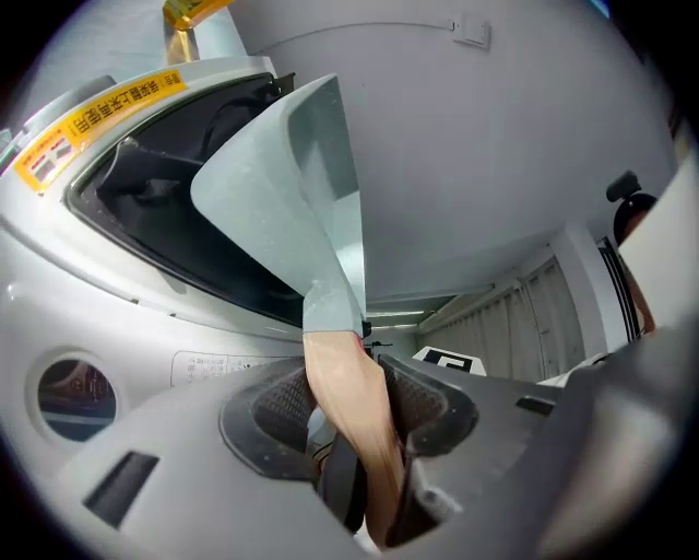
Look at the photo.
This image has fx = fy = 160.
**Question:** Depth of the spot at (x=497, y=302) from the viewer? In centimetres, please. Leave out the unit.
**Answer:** 177.9

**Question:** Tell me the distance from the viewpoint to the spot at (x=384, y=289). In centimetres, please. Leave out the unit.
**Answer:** 158.0

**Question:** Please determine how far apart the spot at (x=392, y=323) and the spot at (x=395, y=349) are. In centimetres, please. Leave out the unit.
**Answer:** 116.8

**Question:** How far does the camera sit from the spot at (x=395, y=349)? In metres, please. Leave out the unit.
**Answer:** 4.893

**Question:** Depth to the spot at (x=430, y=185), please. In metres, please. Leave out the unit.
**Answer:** 0.561

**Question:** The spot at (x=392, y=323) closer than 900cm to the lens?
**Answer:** yes

